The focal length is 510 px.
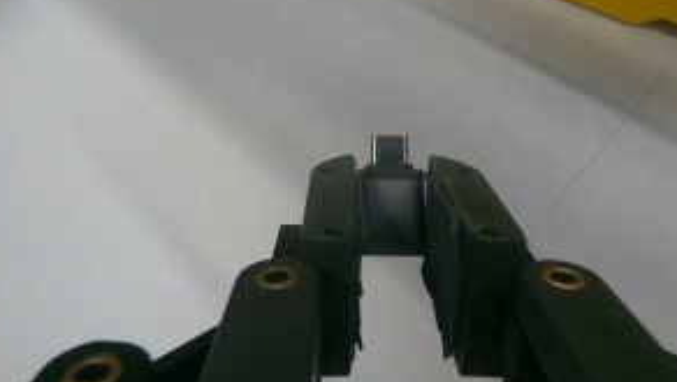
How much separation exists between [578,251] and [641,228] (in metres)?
0.022

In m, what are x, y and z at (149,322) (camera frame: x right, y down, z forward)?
(-0.068, 0.048, 0.184)

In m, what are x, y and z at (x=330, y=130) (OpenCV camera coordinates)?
(-0.003, -0.025, 0.210)

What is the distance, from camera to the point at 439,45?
22.2cm

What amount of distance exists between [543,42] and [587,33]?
1.8 cm

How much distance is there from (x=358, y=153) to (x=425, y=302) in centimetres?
6.6

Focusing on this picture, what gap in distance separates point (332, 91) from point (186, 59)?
0.081 meters

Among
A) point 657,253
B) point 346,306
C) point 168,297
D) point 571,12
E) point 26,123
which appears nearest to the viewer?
point 346,306

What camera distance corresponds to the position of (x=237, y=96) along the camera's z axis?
9.08 inches

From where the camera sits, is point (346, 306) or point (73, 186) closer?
point (346, 306)

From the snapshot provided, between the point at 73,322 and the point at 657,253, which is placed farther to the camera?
the point at 73,322

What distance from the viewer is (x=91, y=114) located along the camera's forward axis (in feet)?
0.798

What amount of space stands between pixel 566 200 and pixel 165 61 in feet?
0.640

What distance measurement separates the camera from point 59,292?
0.648 feet

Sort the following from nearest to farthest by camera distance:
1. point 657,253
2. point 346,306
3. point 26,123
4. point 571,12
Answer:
1. point 346,306
2. point 657,253
3. point 571,12
4. point 26,123

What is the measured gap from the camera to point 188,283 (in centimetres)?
18.9

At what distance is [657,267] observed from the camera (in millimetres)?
158

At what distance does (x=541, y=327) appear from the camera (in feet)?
0.208

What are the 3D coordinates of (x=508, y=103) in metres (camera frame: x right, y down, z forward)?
(0.068, -0.035, 0.200)

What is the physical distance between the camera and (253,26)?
0.828 ft

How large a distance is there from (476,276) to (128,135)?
0.199m

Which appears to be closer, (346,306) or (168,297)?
(346,306)

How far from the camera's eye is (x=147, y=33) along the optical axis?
0.871 ft
